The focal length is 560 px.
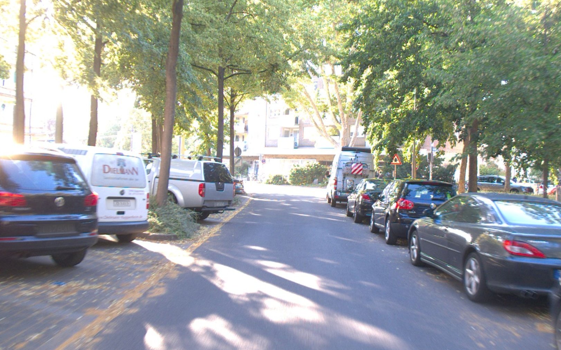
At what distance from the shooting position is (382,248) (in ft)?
37.5

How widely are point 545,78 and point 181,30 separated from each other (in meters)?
8.49

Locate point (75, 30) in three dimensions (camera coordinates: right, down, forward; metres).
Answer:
(-5.89, -3.98, 16.24)

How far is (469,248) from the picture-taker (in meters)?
7.23

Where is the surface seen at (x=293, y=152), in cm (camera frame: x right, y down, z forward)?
(168, -268, 6934)

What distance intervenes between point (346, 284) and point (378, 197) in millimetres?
7230

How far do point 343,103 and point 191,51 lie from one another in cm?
3337

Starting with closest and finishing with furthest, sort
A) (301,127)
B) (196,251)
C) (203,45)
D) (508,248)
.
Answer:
(508,248) → (196,251) → (203,45) → (301,127)

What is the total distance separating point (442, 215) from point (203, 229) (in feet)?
25.1

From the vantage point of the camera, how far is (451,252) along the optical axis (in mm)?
7917

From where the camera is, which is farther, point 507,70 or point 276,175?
point 276,175

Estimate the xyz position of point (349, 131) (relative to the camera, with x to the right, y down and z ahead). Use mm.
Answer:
(8036, -4858, 64606)

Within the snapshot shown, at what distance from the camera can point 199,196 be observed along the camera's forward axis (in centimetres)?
1587

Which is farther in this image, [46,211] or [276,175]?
[276,175]

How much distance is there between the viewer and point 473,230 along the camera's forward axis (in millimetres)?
7220

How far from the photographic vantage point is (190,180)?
52.5 ft

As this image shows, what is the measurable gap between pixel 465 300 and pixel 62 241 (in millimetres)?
5227

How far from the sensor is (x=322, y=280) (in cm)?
787

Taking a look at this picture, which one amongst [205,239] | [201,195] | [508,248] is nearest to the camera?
[508,248]

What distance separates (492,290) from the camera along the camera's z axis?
6681mm

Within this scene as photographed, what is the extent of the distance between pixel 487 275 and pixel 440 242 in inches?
63.8

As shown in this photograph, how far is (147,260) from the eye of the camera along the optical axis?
9455 millimetres

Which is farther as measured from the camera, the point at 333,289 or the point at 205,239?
the point at 205,239
